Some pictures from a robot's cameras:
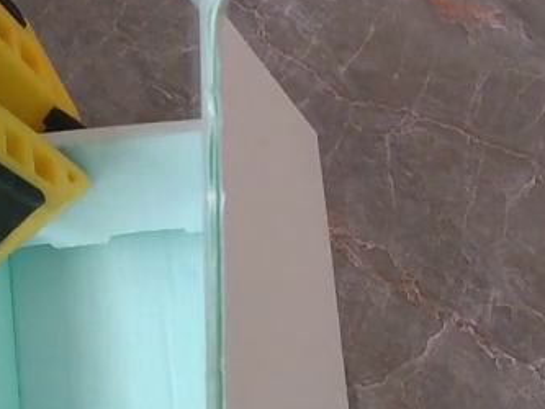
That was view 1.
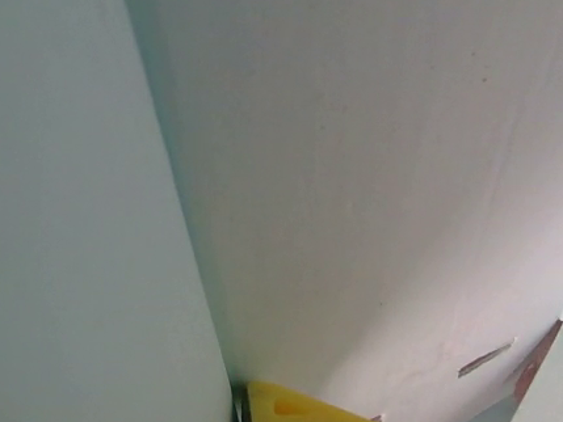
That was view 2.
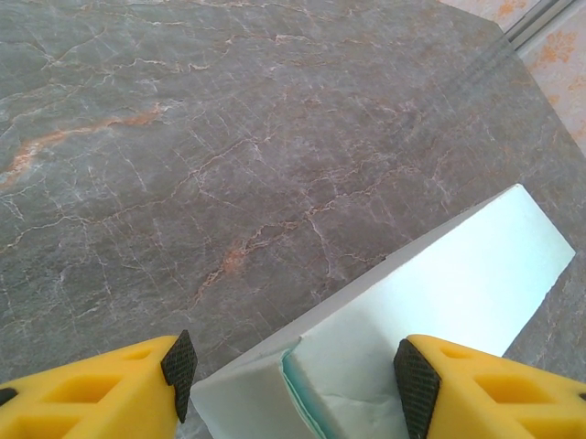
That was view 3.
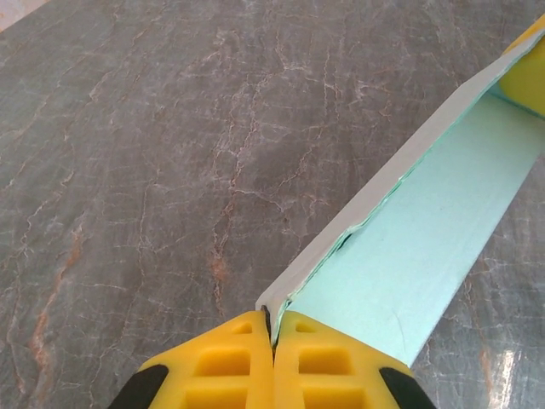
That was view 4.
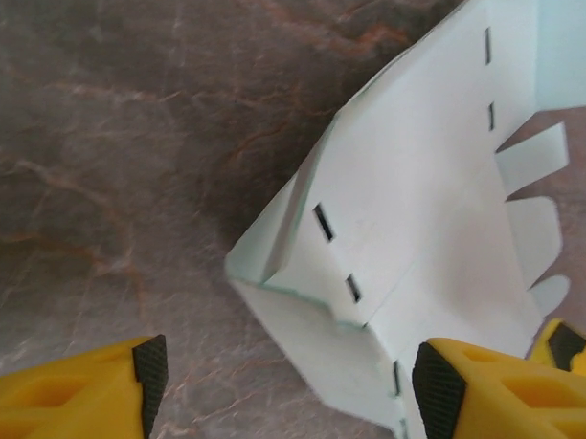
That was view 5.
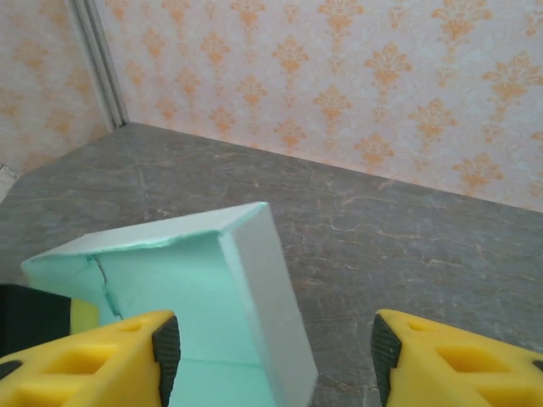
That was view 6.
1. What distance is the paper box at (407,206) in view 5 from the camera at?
Measured from the camera, the paper box at (407,206) in view 5 is 7.9 inches away.
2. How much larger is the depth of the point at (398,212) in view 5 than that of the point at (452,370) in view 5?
How much farther the point at (398,212) in view 5 is than the point at (452,370) in view 5 from the camera: 4.8 inches.
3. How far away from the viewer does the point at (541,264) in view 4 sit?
The z-distance from the camera to the point at (541,264) in view 4 is 8.7 inches.
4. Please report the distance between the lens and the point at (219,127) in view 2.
The estimated depth of the point at (219,127) in view 2 from the camera is 2.4 inches.
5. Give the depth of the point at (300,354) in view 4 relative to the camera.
From where the picture was taken, the point at (300,354) in view 4 is about 2.7 inches away.
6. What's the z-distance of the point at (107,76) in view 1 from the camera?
Along the camera's viewing axis, the point at (107,76) in view 1 is 9.7 inches out.
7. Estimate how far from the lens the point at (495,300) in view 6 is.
The point at (495,300) in view 6 is at a depth of 12.7 inches.
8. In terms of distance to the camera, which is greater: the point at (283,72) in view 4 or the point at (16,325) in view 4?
Seen from the camera, of the point at (283,72) in view 4 and the point at (16,325) in view 4 the further one is the point at (283,72) in view 4.
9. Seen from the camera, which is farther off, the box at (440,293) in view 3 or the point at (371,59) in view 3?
As for the box at (440,293) in view 3 and the point at (371,59) in view 3, the farther away is the point at (371,59) in view 3.
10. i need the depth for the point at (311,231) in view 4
Measured from the camera, the point at (311,231) in view 4 is 9.2 inches away.
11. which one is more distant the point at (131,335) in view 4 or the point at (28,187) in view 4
For the point at (131,335) in view 4 versus the point at (28,187) in view 4, the deeper object is the point at (28,187) in view 4.
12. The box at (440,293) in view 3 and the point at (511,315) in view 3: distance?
The estimated distance from the point at (511,315) in view 3 to the box at (440,293) in view 3 is 1.3 inches.
